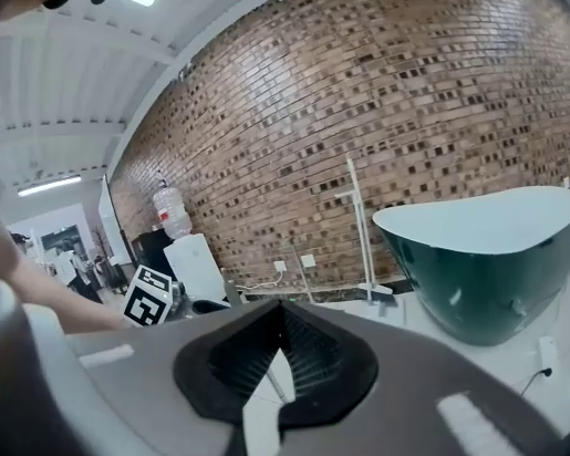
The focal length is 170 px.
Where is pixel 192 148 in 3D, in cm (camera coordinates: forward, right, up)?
(129.8, -83.4, 70.3)

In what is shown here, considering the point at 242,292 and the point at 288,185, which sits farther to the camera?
the point at 242,292

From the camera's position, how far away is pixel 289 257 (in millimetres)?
1290

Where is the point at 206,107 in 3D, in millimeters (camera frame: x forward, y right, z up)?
(1122, -649, 987)

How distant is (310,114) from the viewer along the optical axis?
2.967 feet

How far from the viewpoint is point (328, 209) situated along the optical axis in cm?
106.5

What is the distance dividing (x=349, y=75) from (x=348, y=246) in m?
1.077

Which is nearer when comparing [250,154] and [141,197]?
[250,154]

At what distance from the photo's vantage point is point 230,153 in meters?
1.181

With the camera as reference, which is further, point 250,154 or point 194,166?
point 194,166

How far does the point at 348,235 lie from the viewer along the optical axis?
107.2cm

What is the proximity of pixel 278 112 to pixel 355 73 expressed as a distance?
0.542 m

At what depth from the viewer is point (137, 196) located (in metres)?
1.912

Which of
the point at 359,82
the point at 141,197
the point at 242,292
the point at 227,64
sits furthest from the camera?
the point at 141,197

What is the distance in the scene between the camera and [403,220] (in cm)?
83.0

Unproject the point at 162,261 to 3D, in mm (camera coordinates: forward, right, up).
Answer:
(1562, -1317, -378)

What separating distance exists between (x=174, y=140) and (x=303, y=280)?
1.760 m

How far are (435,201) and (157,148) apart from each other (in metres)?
2.503

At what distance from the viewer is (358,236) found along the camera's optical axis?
41.30 inches

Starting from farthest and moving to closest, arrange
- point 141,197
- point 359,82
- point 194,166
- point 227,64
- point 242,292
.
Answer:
point 141,197 → point 242,292 → point 194,166 → point 227,64 → point 359,82

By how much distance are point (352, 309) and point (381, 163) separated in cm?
98.3

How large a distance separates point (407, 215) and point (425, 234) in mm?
150

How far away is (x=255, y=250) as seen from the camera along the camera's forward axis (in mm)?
1395
